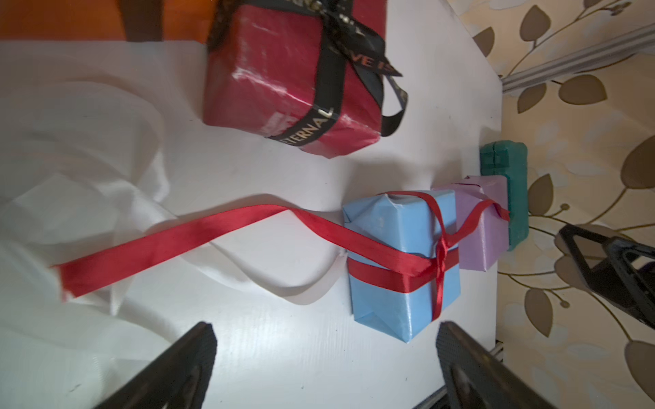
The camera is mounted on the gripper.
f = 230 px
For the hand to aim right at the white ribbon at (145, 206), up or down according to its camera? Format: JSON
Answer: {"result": "up"}
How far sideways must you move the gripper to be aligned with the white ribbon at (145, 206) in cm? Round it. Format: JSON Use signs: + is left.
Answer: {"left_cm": 13}
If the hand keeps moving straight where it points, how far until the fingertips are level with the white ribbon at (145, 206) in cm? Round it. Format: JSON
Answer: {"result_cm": 8}
